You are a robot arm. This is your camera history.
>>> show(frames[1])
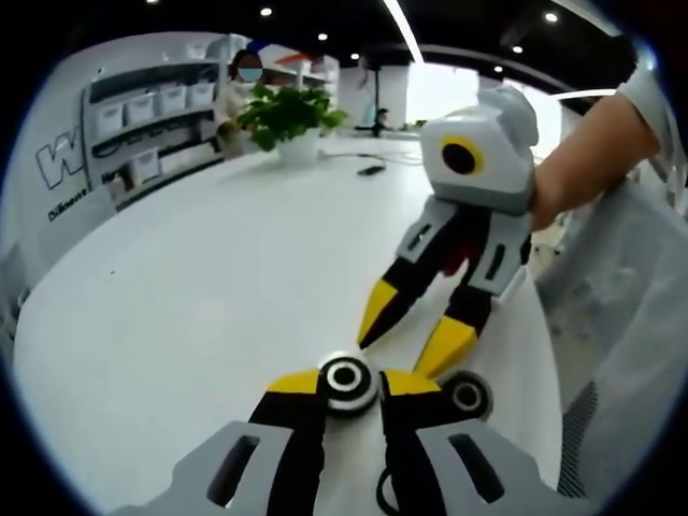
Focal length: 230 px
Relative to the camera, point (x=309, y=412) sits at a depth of 7 cm.
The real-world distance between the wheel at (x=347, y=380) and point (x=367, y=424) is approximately 3 cm.
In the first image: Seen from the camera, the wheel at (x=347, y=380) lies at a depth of 12 cm.
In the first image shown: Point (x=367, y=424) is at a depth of 11 cm.
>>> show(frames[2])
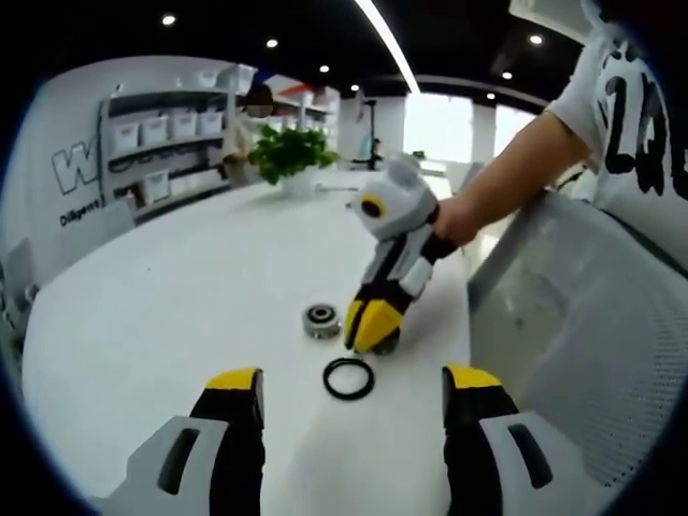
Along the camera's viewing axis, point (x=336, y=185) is 111 cm out.
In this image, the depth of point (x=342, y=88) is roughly 415 cm.
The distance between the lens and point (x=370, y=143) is 203 cm.
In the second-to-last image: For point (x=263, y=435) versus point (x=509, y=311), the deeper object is point (x=509, y=311).
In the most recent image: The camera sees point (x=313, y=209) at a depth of 70 cm.
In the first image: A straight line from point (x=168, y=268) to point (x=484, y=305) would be 35 cm long.
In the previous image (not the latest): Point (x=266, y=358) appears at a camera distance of 15 cm.
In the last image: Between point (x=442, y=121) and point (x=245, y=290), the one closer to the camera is point (x=245, y=290).
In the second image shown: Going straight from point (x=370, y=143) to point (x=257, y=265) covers 206 cm.
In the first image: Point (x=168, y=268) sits 24 cm from the camera.
